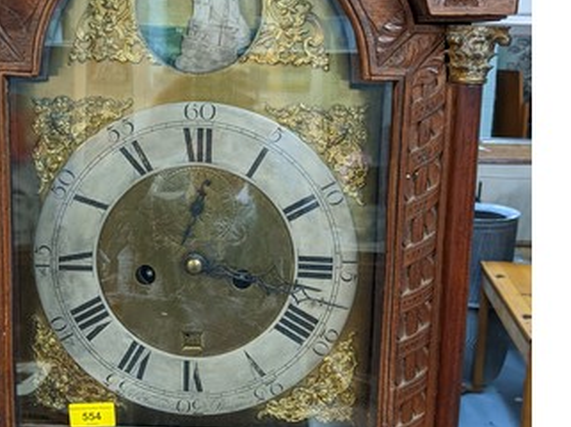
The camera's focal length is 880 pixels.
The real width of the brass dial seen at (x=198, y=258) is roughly 26.5 cm.
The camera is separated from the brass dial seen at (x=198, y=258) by 75.8 cm.
